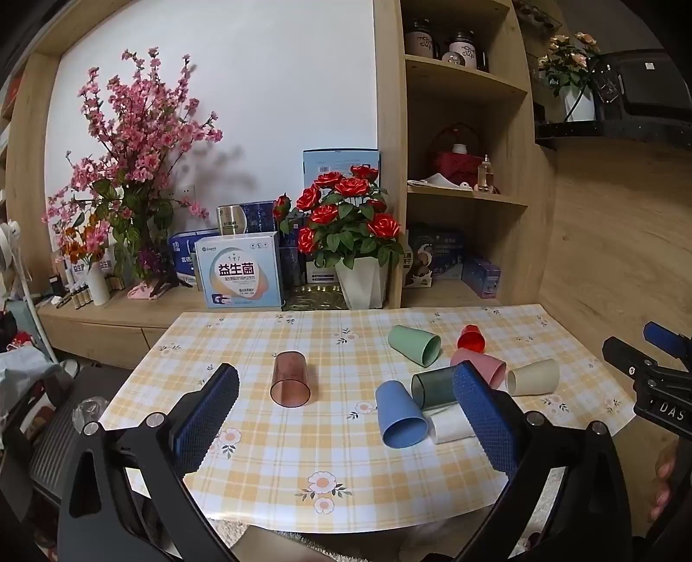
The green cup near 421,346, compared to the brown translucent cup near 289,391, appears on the right side in the image.
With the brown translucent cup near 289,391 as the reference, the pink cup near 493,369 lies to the right in the picture.
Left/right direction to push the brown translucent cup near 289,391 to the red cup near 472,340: right.
